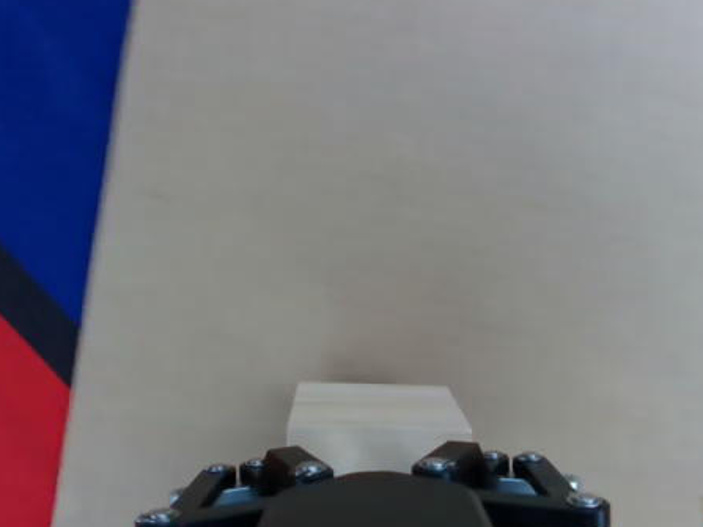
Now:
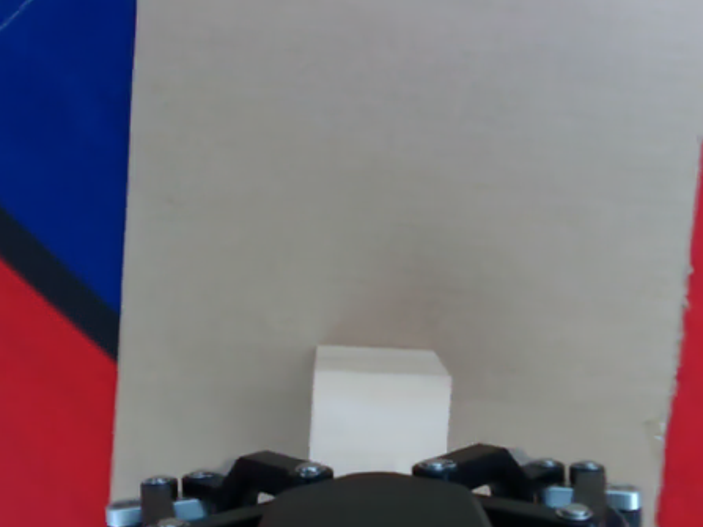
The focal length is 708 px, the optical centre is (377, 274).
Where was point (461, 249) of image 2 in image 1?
[497, 278]
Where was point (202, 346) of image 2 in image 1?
[181, 374]
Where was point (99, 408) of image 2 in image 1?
[51, 440]
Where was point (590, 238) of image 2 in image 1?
[648, 275]
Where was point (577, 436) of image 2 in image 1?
[620, 510]
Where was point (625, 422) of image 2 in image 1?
[677, 496]
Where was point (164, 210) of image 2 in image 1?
[149, 207]
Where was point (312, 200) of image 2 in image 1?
[325, 208]
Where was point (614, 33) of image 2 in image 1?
[688, 40]
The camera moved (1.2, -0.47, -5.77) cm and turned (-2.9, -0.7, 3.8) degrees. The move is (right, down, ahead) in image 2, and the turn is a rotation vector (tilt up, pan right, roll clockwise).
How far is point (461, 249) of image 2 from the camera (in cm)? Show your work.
Match in image 1: (497, 278)
Lens distortion: small
Without the rotation = (497, 278) rotated by (2.9, 0.7, -3.8) degrees = (505, 234)
Shift in x = 505 − 461 = 44 px
Pixels from centre = 505 − 377 = 128 px
Depth = (focal length × move right − pixels from centre × move ahead) ÷ shift = (708 × 1.2 − 128 × (-5.77)) ÷ 44 = (849.6 − (-738.56)) ÷ 44 = 1588.16 ÷ 44 = 36.1 cm
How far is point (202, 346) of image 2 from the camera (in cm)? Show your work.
Match in image 1: (181, 374)
Lens distortion: small
Without the rotation = (181, 374) rotated by (2.9, 0.7, -3.8) degrees = (197, 350)
Shift in x = 197 − 202 = -5 px, too small to triangulate
Estimated depth ≈ 36.5 cm
